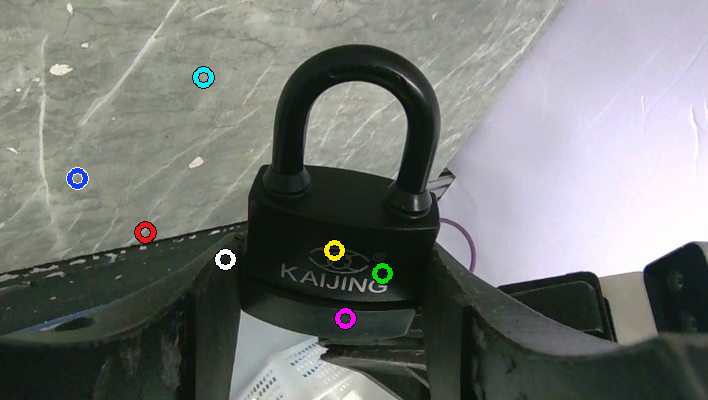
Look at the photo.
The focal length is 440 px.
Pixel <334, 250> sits 4.8 inches from the camera.
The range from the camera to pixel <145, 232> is 12.0 inches.
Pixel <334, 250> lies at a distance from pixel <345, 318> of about 0.9 inches.
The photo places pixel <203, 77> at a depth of 9.6 inches.
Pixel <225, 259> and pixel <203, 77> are 6.3 inches apart.
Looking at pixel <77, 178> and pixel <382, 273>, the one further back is pixel <77, 178>.
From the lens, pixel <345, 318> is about 5.1 inches away.
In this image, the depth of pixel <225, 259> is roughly 4.6 inches.
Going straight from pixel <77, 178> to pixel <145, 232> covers 3.0 inches.
